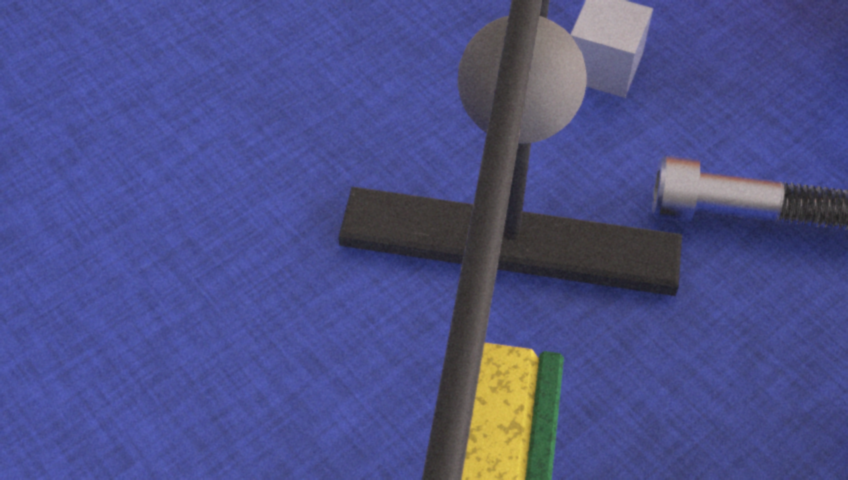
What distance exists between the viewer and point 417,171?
602 millimetres

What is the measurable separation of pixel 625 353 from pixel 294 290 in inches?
6.12

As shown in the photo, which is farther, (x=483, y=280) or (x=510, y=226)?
(x=510, y=226)

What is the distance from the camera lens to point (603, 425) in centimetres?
52.5

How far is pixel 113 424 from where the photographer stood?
20.64 inches

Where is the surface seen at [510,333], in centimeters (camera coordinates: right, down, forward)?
(4.0, 4.3, 55.1)

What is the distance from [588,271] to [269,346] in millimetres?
151

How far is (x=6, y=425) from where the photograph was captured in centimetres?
52.4

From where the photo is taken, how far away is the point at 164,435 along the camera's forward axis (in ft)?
1.711

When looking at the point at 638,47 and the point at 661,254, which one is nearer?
the point at 661,254

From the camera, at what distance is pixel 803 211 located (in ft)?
1.862

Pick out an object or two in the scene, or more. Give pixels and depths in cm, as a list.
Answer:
- block (611, 42): 60.6 cm

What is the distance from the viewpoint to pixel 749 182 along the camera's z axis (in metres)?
0.568

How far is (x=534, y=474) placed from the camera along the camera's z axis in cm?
27.5

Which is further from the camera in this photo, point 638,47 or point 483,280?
point 638,47

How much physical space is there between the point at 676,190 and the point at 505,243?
0.084 metres

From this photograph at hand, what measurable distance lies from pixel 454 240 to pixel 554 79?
0.710ft

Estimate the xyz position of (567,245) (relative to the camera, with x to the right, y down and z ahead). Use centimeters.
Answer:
(6.7, 0.3, 56.4)
